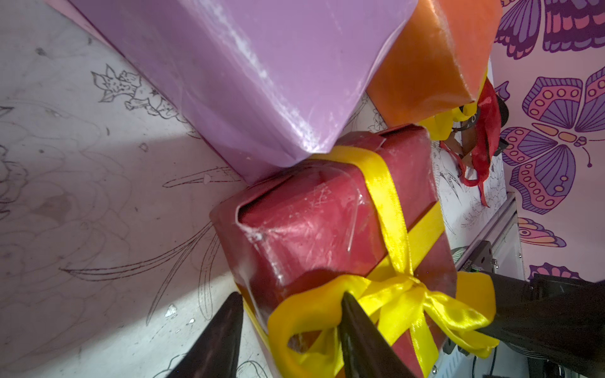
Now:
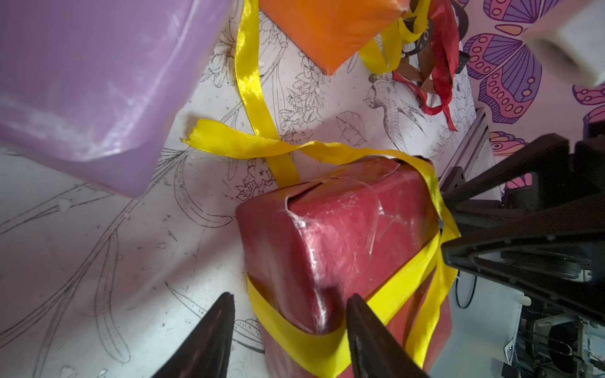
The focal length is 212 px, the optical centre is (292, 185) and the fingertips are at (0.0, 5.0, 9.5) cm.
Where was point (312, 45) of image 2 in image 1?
[386, 106]
